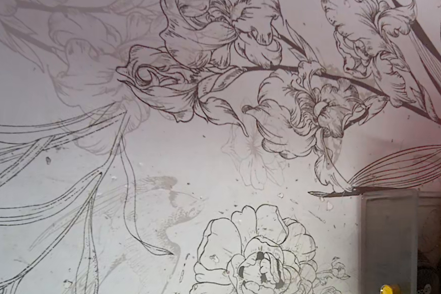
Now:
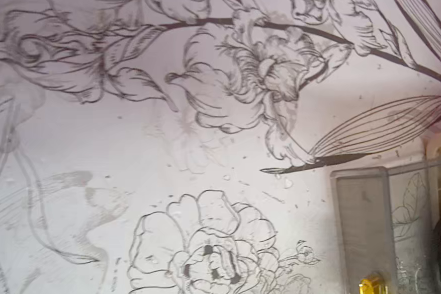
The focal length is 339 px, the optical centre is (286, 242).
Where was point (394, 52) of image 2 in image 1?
[421, 106]
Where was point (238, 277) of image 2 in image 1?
[282, 283]
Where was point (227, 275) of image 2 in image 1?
[273, 280]
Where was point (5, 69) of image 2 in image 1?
[123, 88]
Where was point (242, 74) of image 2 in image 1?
[301, 111]
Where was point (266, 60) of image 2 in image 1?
[320, 103]
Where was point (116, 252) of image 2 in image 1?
[187, 248]
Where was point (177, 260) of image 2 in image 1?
[234, 261]
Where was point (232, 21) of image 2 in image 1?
[297, 69]
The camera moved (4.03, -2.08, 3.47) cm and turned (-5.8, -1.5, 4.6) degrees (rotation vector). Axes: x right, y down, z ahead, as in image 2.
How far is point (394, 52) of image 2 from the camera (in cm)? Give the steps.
Same point in image 1: (421, 106)
Lens distortion: small, but non-square pixels can throw off triangulation
Depth ≈ 28.6 cm
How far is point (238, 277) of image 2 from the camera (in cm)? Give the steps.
Same point in image 1: (282, 283)
Lens distortion: small
Corrected for the turn = (282, 283) rotated by (5.8, 1.5, -4.6) degrees = (293, 248)
Disparity in x = 293 − 238 = 55 px
Pixels from centre = 293 − 286 = 7 px
Depth = (focal length × move right − pixels from centre × move ahead) / disparity = (339 × 4.03 − 7 × 3.47) / 55 = (1366.17 − 24.29) / 55 = 1341.88 / 55 = 24.4 cm
